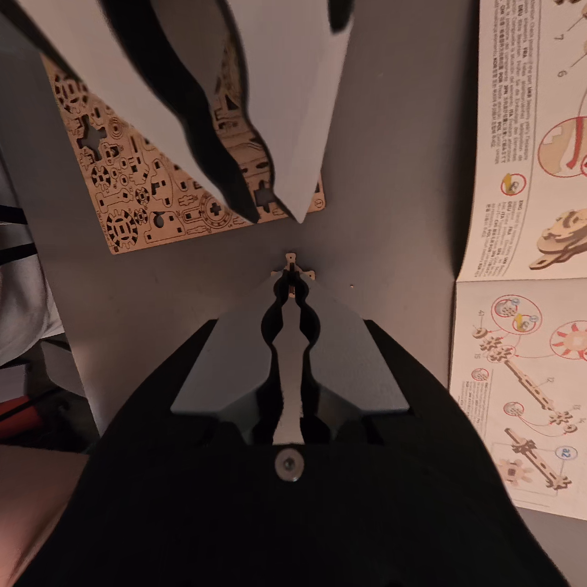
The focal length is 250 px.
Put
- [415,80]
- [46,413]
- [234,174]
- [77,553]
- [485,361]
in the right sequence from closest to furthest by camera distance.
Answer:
[77,553] → [234,174] → [415,80] → [485,361] → [46,413]

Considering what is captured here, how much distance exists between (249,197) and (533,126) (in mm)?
120

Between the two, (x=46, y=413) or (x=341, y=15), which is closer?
(x=341, y=15)

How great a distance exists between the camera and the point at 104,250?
208 millimetres

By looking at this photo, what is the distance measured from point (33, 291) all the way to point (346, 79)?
38.5 centimetres

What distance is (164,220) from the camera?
180mm

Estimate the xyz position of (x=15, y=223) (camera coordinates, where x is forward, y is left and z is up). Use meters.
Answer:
(0.247, 0.279, 0.070)

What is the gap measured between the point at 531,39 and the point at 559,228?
0.076 meters

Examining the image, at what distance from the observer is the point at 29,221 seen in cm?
22.3

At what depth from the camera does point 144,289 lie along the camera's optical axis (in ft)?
0.679

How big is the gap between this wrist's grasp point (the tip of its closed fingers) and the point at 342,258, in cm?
3.3

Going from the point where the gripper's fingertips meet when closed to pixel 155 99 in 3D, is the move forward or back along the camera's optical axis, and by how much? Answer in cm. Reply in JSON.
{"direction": "back", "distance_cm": 9.0}

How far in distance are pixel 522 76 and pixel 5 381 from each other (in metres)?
2.201

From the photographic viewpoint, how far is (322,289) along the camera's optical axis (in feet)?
0.374

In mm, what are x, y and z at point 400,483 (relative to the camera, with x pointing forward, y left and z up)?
(47, -21, -37)

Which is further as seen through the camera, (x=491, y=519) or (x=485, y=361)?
(x=485, y=361)

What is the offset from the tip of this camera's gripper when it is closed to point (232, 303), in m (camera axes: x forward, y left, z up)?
(0.032, 0.044, -0.021)

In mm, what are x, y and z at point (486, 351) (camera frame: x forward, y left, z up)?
(142, -111, -34)

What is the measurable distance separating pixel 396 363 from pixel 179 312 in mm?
178

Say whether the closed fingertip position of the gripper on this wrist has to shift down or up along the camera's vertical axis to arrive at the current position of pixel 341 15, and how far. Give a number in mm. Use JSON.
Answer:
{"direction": "up", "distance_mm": 37}

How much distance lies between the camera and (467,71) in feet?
0.372

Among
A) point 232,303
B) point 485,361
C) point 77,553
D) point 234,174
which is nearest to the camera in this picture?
point 77,553

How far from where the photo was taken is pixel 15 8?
0.053 metres

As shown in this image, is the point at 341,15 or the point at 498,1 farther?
the point at 498,1

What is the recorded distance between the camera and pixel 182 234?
180mm

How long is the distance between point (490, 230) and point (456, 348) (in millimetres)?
70

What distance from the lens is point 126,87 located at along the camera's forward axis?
6.2 cm
